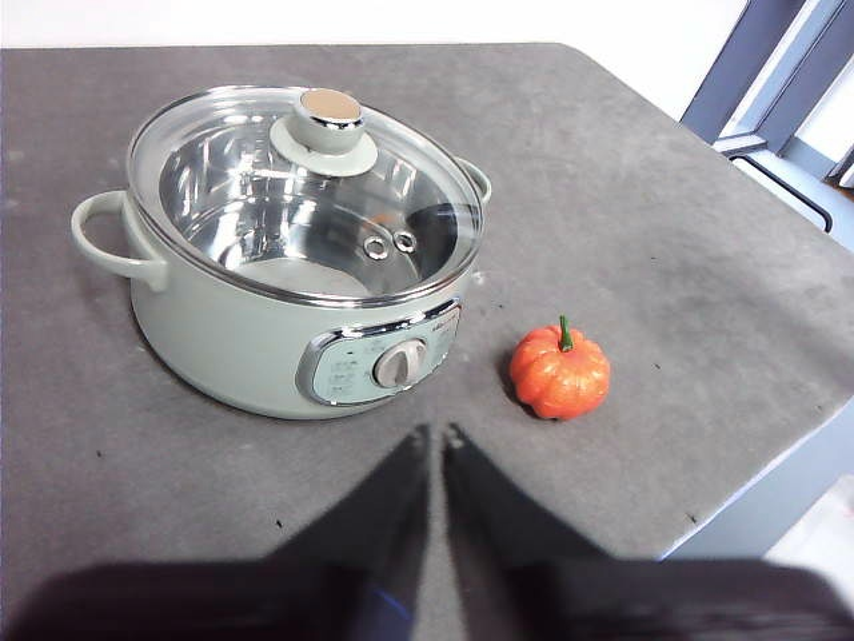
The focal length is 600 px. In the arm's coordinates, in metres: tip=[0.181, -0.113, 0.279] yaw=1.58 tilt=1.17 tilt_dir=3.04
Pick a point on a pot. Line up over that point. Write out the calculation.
Pot: pixel (252, 322)
Where the gripper would land: below the image
Offset right in the image ≈ -0.070 m
Offset up in the image ≈ 0.177 m
Image right, in the arm's axes = (cos(yaw), sin(yaw)) = (cos(1.58), sin(1.58)) = (-0.009, 1.000)
Image up, in the arm's axes = (-sin(yaw), cos(yaw)) = (-1.000, -0.009)
Move = offset right × image right + offset up × image up = -0.070 × (-0.009, 1.000) + 0.177 × (-1.000, -0.009) = (-0.176, -0.072) m
Target = tip + move = (0.181, -0.113) + (-0.176, -0.072) = (0.005, -0.185) m
Length of the move = √((-0.176)² + (-0.072)²) = 0.190 m
Lined up before the move (within 0.02 m)? 0.190 ≥ 0.02, so no
